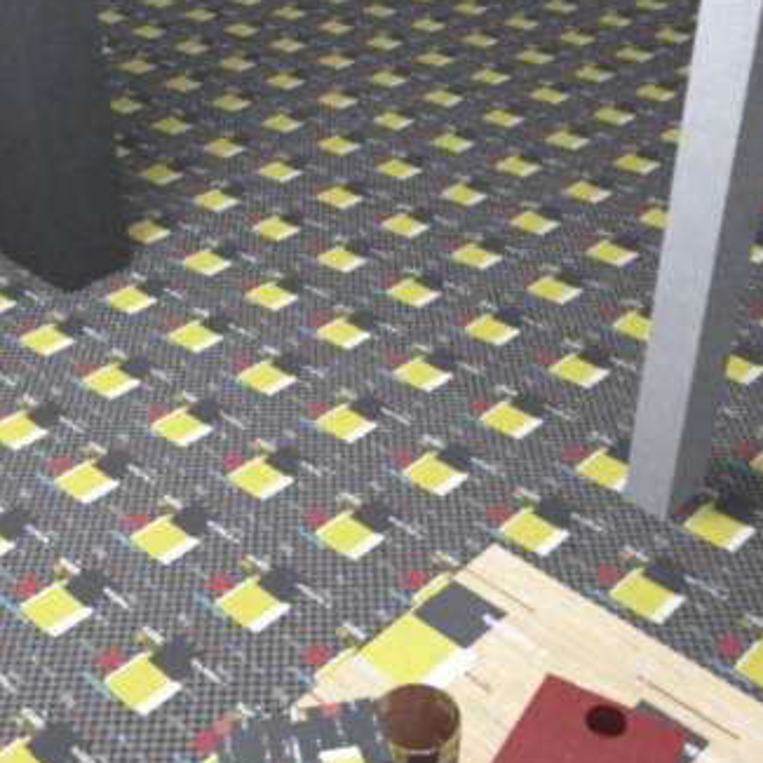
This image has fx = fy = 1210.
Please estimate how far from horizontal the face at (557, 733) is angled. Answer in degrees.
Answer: 0
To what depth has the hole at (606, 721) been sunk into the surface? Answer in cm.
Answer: 3.3
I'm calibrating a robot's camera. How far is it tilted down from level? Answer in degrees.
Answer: 35
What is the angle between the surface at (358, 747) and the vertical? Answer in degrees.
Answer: 90
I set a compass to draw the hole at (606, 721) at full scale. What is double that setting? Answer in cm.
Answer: 3.1
